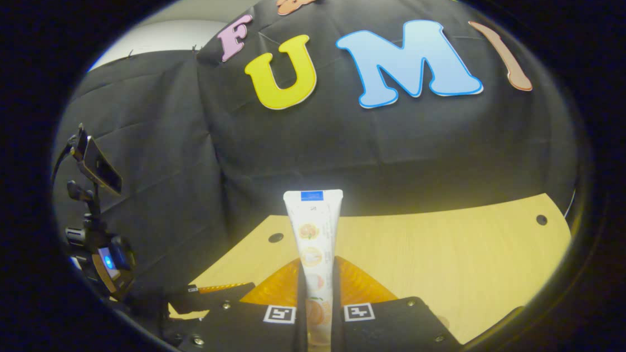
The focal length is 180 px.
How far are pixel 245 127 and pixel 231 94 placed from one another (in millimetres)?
221

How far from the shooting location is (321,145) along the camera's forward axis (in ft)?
1.99

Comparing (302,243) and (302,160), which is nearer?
(302,243)

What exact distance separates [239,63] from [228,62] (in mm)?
110

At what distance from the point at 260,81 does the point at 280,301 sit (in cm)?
78.7

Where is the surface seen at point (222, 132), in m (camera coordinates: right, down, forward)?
(-0.475, -0.265, 0.830)

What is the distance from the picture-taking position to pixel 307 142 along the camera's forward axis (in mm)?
628

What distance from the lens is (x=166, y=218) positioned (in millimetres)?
601

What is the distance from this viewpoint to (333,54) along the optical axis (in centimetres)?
46.3

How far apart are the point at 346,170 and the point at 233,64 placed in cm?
80.8

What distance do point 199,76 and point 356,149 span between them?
3.702 ft

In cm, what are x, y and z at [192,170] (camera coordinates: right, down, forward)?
(-61.8, -4.2, 77.1)

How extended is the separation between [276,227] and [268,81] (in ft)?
2.15

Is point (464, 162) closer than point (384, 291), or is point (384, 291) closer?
point (384, 291)

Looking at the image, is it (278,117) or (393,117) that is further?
(278,117)

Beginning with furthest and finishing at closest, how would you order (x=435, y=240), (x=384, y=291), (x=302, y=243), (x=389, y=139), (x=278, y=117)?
(x=278, y=117)
(x=389, y=139)
(x=435, y=240)
(x=302, y=243)
(x=384, y=291)

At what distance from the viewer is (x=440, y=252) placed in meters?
0.30

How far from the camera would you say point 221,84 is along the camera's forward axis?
74.5 cm

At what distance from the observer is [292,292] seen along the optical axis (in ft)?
0.27

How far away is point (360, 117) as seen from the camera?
50.5 centimetres

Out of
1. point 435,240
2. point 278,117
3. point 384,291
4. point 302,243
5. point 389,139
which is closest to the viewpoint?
point 384,291

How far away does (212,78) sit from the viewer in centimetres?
76.3

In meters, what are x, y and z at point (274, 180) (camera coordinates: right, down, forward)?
(-0.164, 0.022, 0.757)
